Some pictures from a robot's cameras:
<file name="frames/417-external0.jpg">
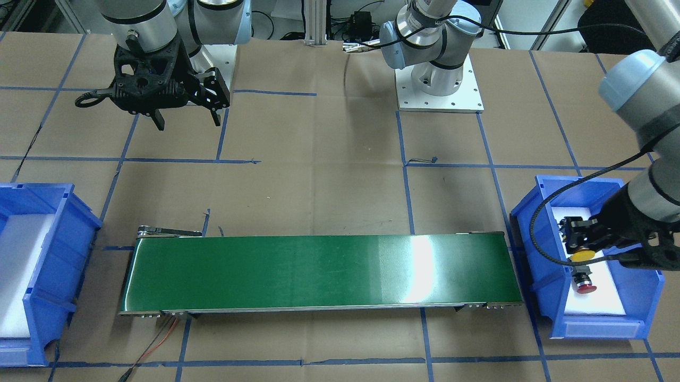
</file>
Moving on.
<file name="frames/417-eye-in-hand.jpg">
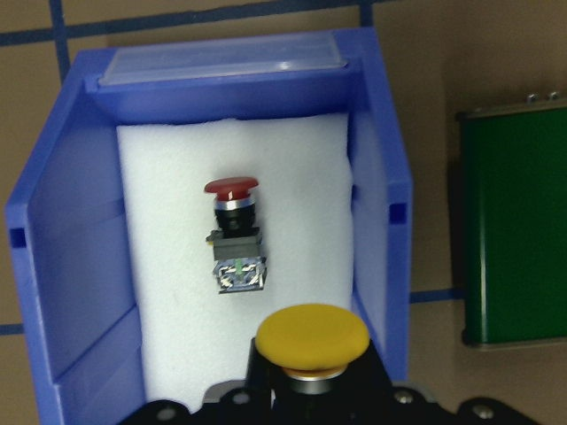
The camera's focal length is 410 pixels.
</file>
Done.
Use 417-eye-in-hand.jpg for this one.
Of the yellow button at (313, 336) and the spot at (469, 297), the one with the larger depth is the spot at (469, 297).
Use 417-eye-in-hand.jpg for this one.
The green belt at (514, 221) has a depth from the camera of two hundred seventy-six millimetres.
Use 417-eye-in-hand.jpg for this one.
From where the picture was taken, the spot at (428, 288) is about three hundred fifty-one millimetres away.
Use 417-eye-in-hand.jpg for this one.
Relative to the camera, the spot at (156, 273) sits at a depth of three hundred twenty-six millimetres.
